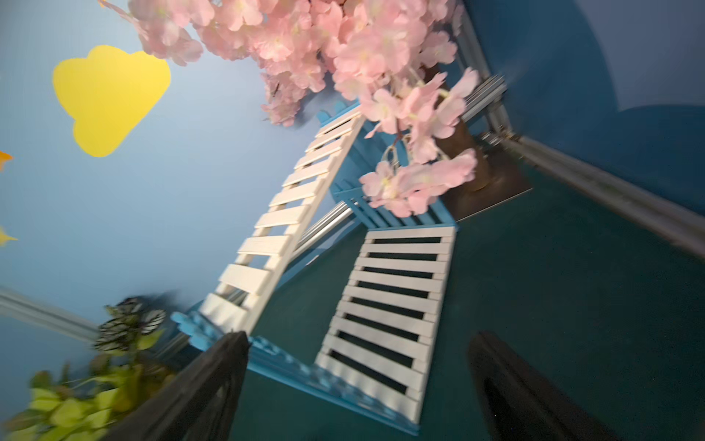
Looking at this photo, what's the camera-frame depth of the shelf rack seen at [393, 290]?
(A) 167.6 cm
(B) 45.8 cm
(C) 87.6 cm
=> (B) 45.8 cm
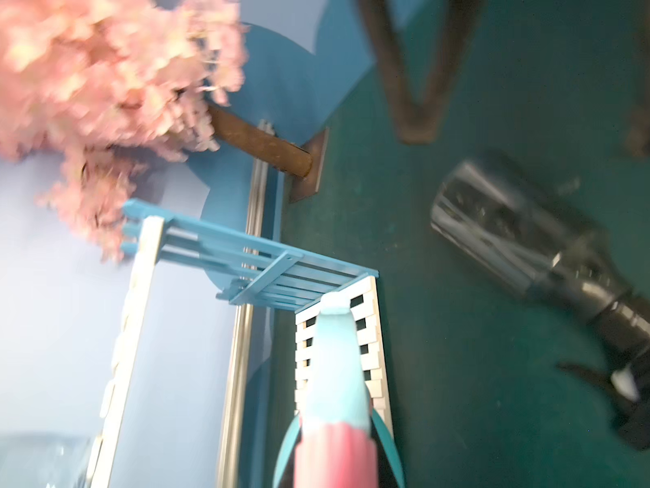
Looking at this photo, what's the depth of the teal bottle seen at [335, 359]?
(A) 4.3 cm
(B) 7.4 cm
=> (B) 7.4 cm
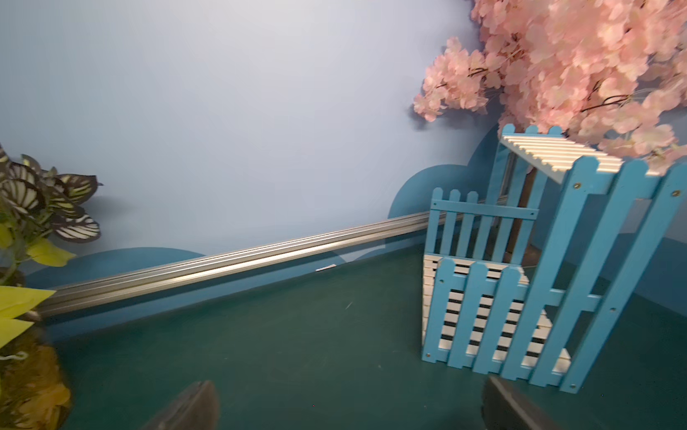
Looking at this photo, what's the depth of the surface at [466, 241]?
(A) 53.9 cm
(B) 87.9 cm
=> (A) 53.9 cm
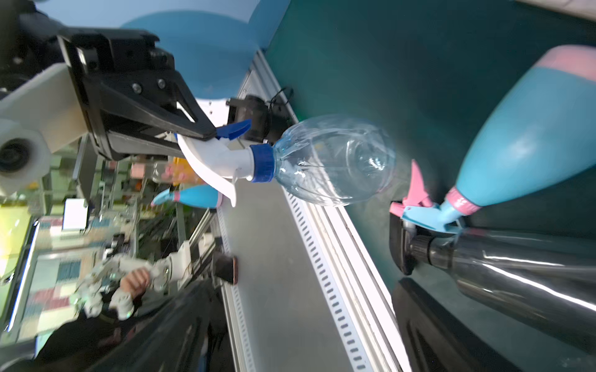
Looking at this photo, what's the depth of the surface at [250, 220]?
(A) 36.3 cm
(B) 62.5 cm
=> (B) 62.5 cm
